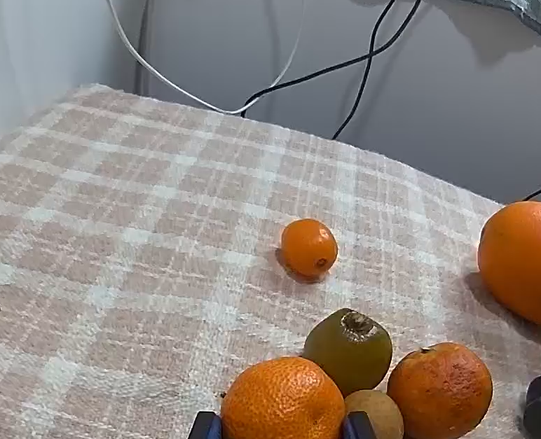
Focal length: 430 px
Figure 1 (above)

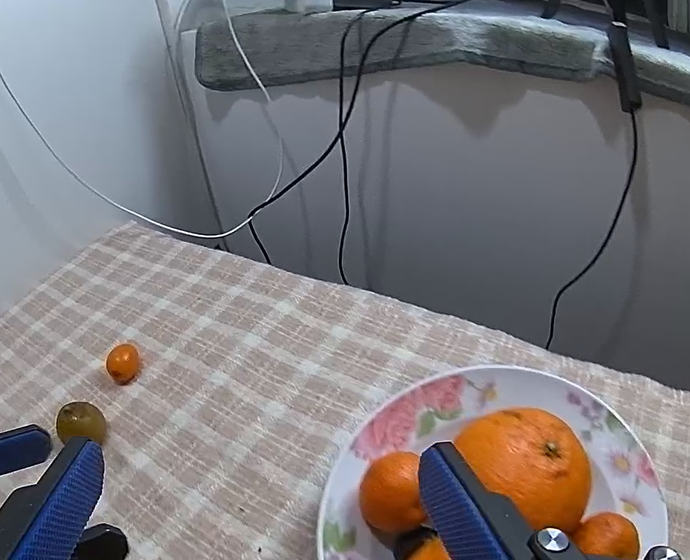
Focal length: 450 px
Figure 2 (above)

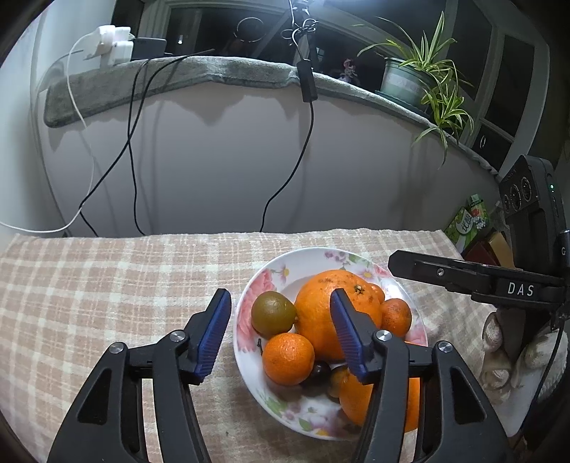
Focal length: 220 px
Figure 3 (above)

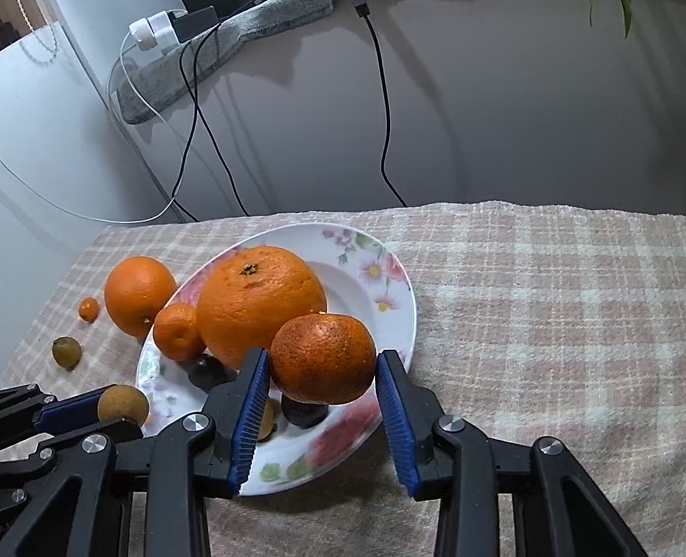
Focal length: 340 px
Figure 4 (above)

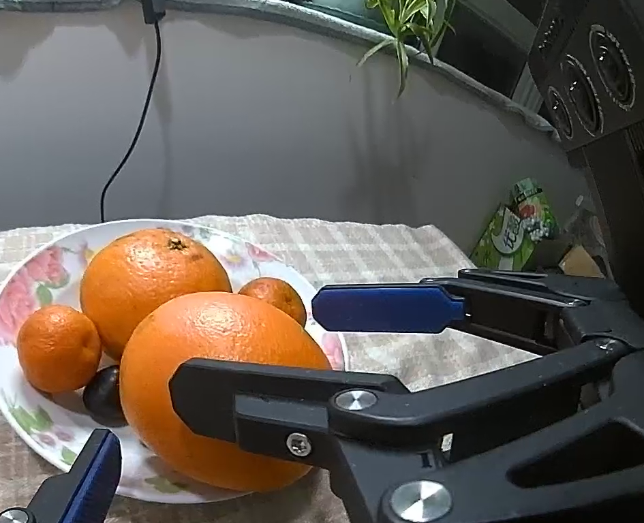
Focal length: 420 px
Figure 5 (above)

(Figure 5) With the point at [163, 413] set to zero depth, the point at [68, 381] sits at 2.9 centimetres.
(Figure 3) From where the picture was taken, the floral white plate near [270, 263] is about 19.2 centimetres away.
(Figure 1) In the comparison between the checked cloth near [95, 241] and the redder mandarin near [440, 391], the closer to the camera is the redder mandarin.
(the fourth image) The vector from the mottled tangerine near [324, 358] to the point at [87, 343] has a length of 32.0 centimetres.
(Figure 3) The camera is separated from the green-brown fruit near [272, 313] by 14.1 centimetres.
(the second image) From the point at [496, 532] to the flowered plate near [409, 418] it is 15.7 centimetres.
